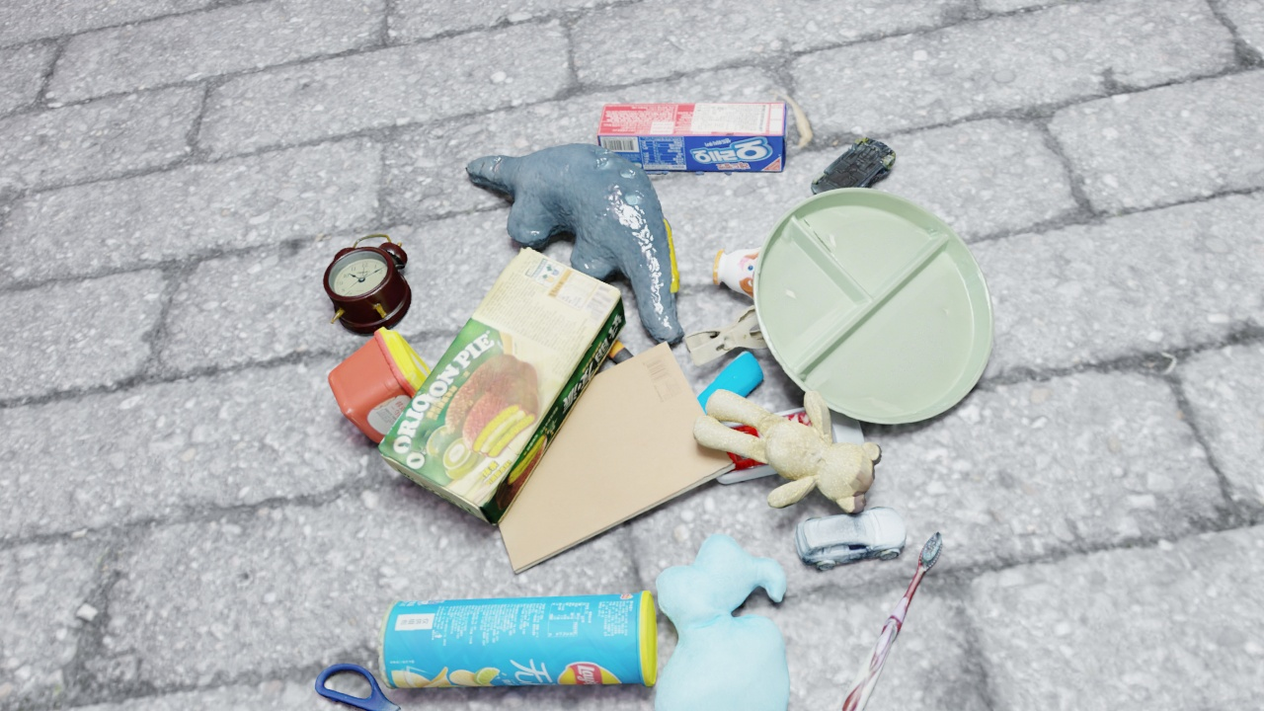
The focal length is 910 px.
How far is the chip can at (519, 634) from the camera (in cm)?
71.5
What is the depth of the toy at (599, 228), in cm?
95.6
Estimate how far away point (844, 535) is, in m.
0.729
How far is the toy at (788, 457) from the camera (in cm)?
76.2
